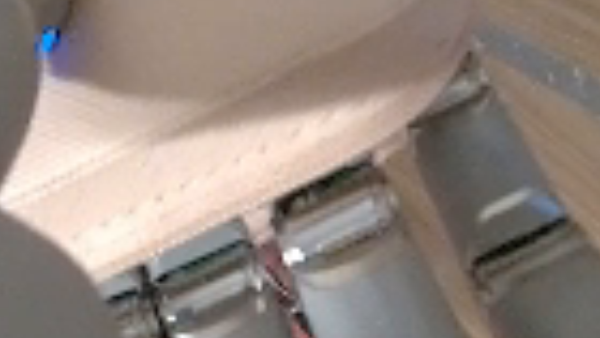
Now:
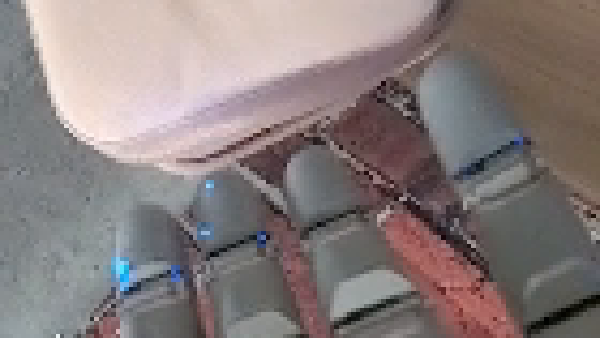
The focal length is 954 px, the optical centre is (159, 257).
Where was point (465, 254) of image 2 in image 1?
out of view
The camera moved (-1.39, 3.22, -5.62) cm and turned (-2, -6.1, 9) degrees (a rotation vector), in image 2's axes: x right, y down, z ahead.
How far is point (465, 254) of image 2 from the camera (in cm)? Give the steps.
Match in image 1: out of view, so can't triangulate
Estimated depth ≈ 70.2 cm
